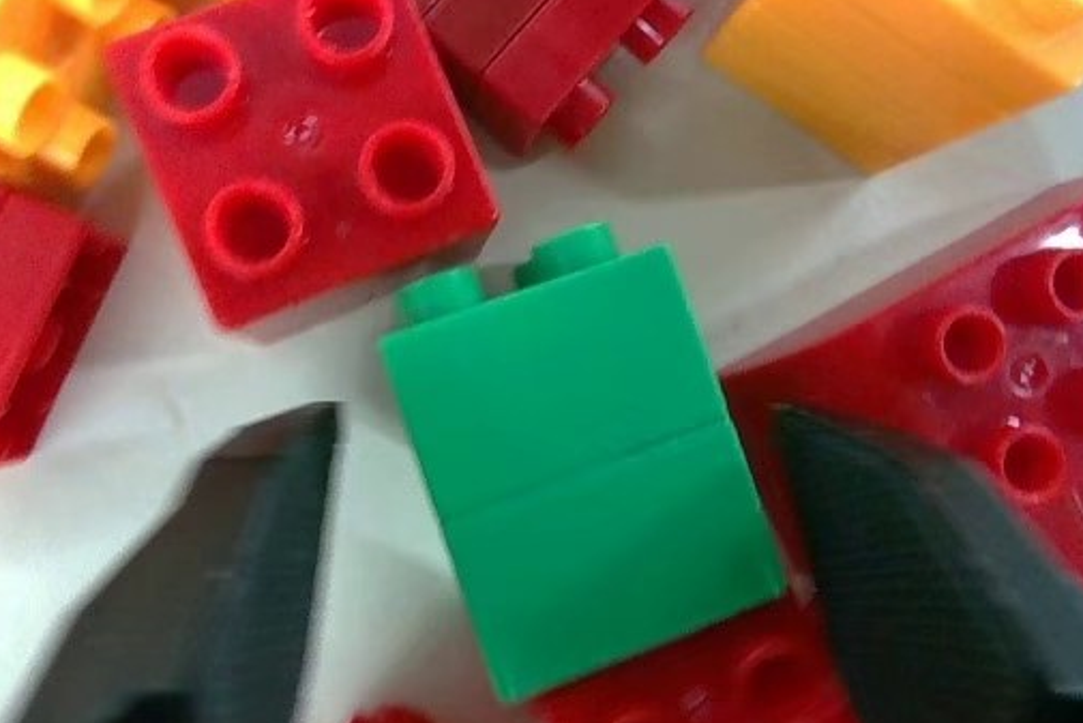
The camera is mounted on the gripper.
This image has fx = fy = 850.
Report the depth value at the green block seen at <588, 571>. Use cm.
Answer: 8.7
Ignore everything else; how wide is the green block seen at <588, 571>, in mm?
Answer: 19
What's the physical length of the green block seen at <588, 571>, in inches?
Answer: 1.2
